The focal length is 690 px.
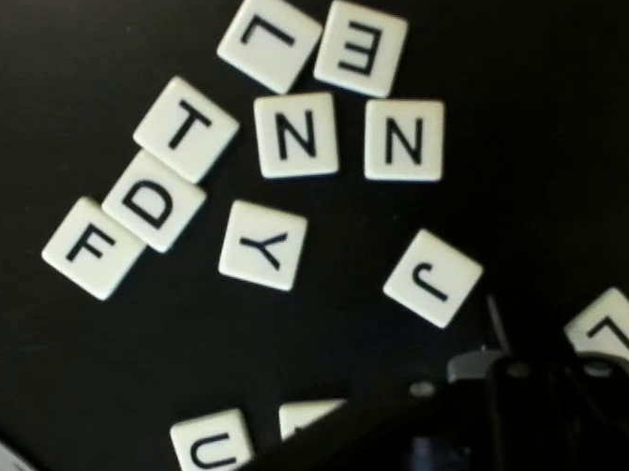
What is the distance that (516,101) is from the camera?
0.525 ft

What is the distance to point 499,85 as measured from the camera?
0.160 m

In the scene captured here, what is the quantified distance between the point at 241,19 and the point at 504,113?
0.214 ft

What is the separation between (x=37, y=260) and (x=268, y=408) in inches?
2.67

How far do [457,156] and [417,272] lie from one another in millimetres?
30

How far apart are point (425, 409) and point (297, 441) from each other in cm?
2.2

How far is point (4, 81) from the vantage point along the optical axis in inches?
6.84

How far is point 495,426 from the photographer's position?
0.325ft

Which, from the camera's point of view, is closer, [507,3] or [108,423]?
[507,3]

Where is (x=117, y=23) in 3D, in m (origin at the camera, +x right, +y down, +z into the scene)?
(-0.045, -0.049, 0.168)

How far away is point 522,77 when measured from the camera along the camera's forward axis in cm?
15.9

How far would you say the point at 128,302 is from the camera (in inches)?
7.03

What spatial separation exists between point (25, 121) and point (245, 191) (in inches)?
2.13

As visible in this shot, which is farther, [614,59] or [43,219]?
[43,219]

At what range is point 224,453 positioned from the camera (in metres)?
0.181

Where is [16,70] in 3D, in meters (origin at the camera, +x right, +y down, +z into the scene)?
(-0.069, -0.039, 0.173)

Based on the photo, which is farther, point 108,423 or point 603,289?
point 108,423

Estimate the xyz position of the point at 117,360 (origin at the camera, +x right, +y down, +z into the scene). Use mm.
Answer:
(-49, 32, 181)

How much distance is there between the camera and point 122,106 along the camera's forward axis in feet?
0.562

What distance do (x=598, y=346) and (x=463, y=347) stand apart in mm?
34

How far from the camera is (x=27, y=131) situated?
17.5 centimetres
